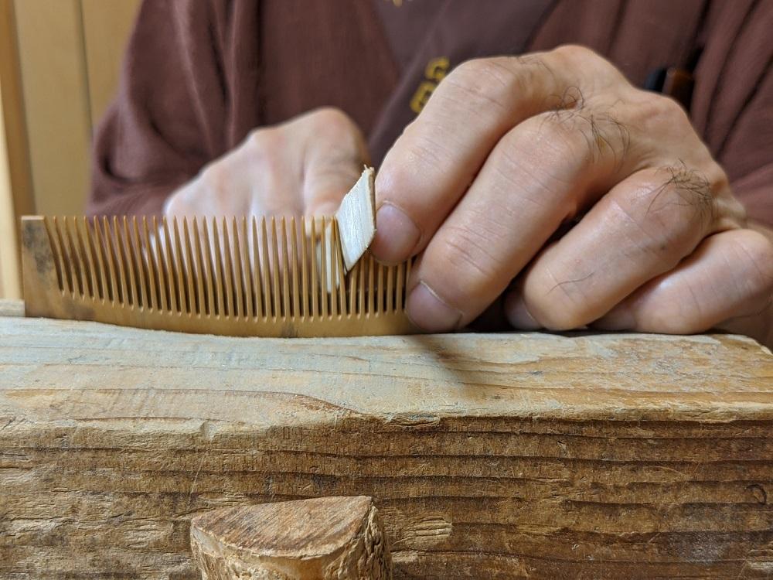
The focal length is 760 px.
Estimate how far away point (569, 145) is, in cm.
18.0
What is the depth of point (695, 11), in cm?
28.6
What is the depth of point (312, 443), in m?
0.151
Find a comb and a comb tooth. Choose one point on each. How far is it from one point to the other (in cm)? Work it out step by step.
Comb: pixel (219, 271), depth ≈ 19.3 cm
Comb tooth: pixel (246, 271), depth ≈ 19.2 cm
Offset in the image plane ≈ 0.7 cm
Depth offset = 19.3 − 19.2 = 0.1 cm
Distance = √(offset in the image plane² + depth offset²) = √(0.7² + 0.1²) = 0.7 cm
